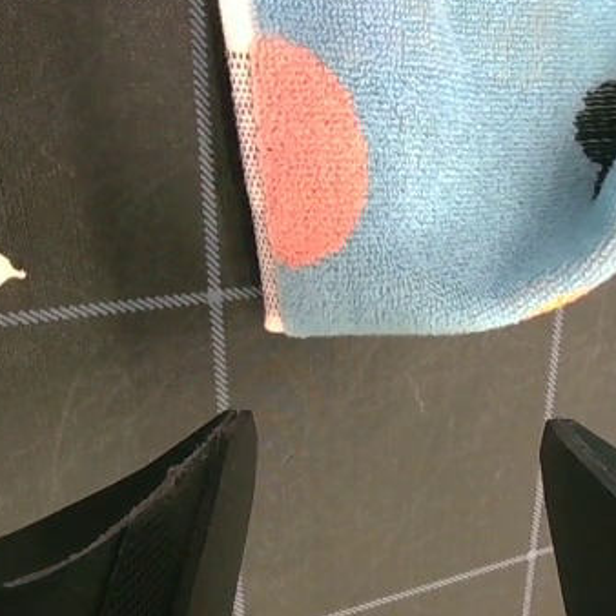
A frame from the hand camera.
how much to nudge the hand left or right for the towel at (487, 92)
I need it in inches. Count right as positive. +0.9
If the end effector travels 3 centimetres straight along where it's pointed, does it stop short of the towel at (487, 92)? yep
